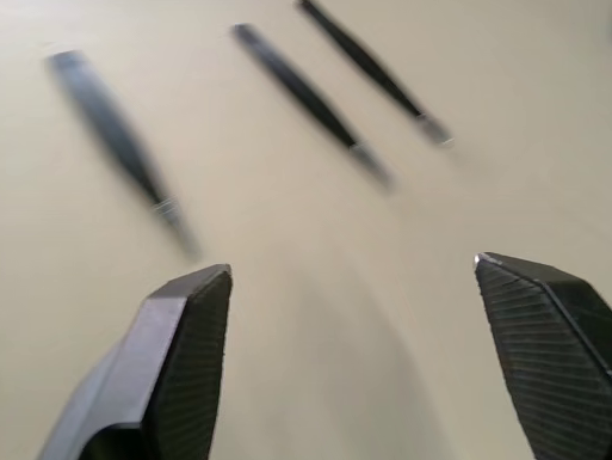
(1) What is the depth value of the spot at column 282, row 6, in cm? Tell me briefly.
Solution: It's roughly 22.4 cm from the lens.
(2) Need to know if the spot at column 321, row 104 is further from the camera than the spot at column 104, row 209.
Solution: yep
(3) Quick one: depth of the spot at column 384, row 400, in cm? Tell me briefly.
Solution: Roughly 11.7 cm.
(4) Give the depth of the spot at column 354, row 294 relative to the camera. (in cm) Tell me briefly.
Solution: I'd say 13.5 cm.
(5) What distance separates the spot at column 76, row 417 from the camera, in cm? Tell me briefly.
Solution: Estimated at 5.7 cm.
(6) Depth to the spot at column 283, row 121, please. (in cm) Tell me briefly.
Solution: It's 17.6 cm away.
